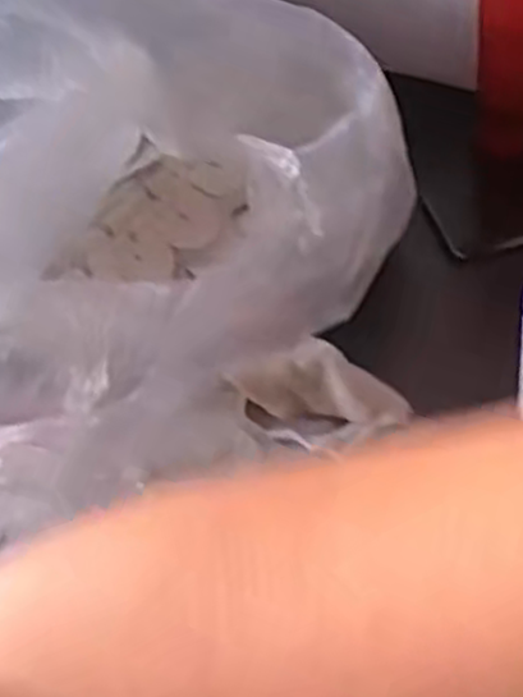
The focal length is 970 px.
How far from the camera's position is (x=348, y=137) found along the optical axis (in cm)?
52.1

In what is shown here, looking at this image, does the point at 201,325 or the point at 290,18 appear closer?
the point at 201,325

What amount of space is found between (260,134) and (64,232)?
126mm

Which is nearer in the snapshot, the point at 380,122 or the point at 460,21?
the point at 380,122

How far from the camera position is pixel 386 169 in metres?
0.557

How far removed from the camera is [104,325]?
0.539 meters

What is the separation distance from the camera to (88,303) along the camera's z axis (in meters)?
0.541

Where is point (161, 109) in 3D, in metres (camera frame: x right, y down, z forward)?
(-0.061, -0.147, 0.599)

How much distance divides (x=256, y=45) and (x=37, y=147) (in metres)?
0.145

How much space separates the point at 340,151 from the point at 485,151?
0.617ft

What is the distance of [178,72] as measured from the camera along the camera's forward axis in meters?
0.603

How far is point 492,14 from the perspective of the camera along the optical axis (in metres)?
0.610

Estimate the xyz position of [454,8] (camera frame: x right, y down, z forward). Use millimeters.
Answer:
(140, -247, 691)

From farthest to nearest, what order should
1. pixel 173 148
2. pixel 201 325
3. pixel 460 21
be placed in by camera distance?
pixel 460 21, pixel 173 148, pixel 201 325

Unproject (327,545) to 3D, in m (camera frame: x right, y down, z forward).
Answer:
(0.009, 0.027, 0.133)

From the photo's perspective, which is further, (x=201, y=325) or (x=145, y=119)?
(x=145, y=119)

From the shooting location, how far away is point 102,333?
53.7cm

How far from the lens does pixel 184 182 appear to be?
0.584 m

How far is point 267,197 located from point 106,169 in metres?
0.099

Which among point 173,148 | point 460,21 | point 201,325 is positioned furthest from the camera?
point 460,21

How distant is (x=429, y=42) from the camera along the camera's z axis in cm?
73.2

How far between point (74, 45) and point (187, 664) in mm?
479

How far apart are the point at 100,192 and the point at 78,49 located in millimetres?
82
